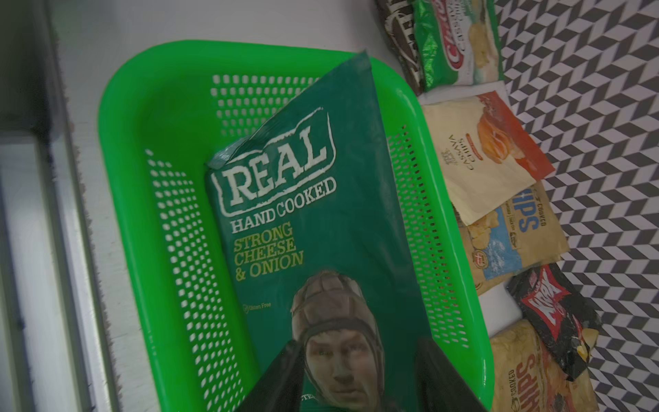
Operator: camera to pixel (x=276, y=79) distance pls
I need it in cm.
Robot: 21.2 centimetres
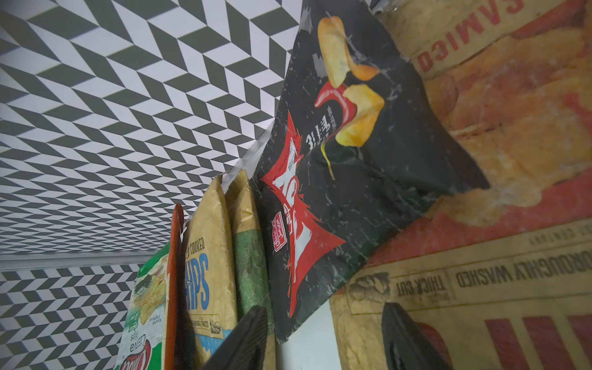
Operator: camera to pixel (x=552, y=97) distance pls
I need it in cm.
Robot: 8.1 centimetres
